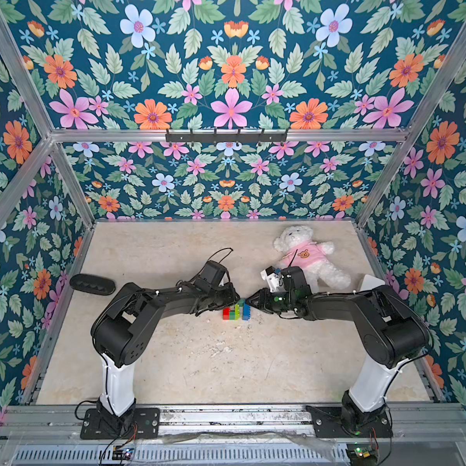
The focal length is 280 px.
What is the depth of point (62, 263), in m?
1.074
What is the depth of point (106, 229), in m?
1.212
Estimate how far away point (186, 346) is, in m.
0.888
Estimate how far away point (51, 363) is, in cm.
85.4
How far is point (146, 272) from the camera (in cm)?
105.8
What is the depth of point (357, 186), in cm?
113.4
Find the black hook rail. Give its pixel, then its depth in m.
(170, 137), 0.929 m
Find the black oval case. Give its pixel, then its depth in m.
(96, 284), 0.985 m
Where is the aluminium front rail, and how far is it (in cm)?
(25, 434), 73.9 cm
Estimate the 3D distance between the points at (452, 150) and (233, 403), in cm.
93.8
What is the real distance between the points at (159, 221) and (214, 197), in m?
0.268
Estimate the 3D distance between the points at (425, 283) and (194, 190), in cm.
86.3
